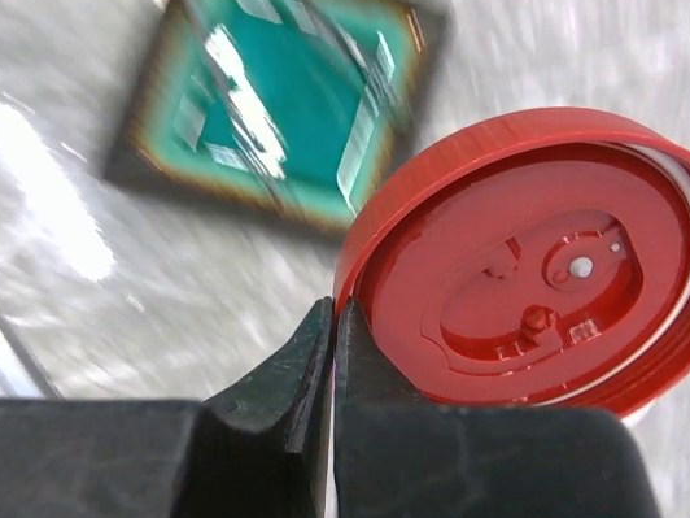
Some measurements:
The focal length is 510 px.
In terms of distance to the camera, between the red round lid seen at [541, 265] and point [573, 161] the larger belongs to the red round lid seen at [541, 265].
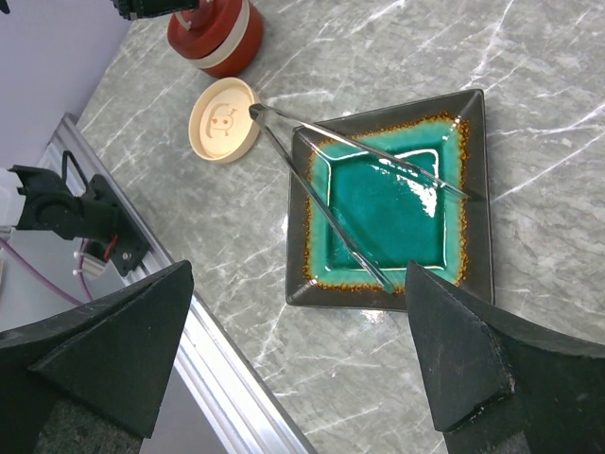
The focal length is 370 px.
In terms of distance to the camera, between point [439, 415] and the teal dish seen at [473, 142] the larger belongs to the teal dish seen at [473, 142].
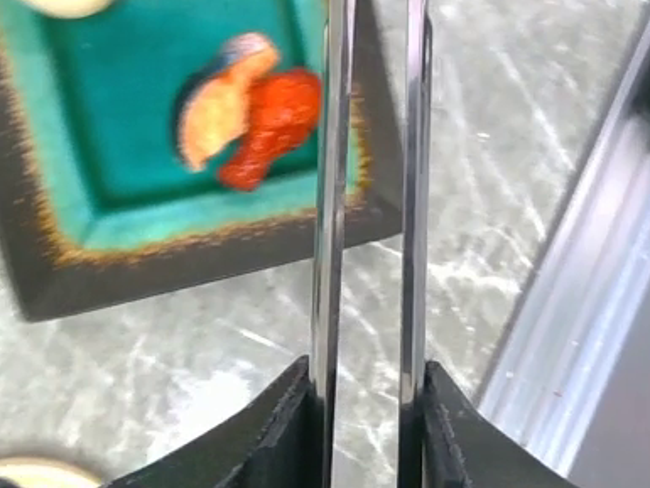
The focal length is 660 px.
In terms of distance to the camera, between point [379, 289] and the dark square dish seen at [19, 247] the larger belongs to point [379, 289].
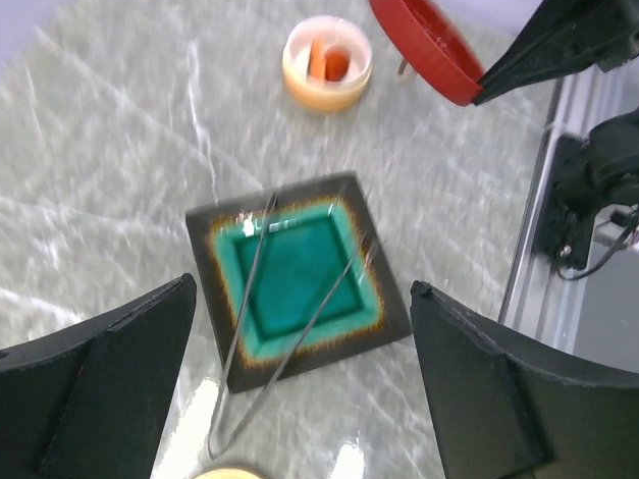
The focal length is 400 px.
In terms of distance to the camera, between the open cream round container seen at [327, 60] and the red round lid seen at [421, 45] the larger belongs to the open cream round container.
